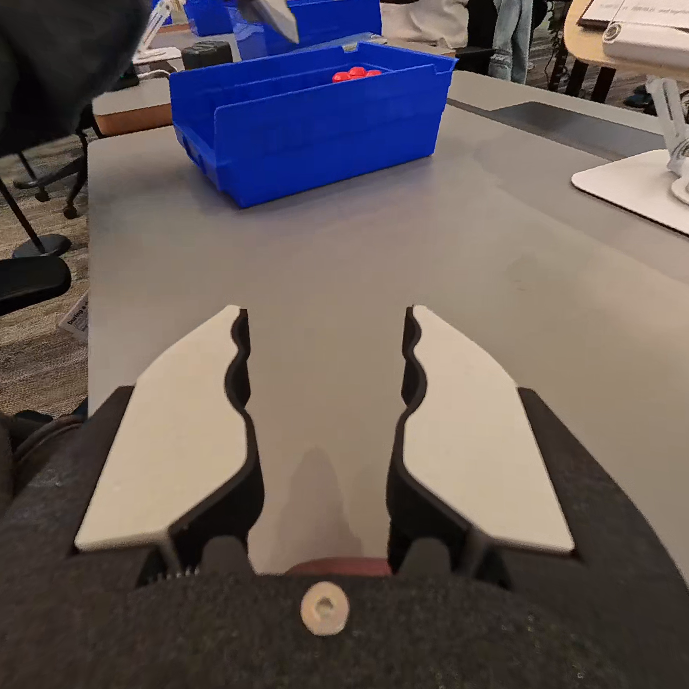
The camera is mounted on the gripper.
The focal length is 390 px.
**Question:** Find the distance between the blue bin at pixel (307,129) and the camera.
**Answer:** 39.9 centimetres

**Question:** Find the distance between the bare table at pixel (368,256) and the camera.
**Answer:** 35.0 centimetres

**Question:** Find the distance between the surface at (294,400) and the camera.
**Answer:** 23.9 centimetres

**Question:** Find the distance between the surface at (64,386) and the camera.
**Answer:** 119.2 centimetres

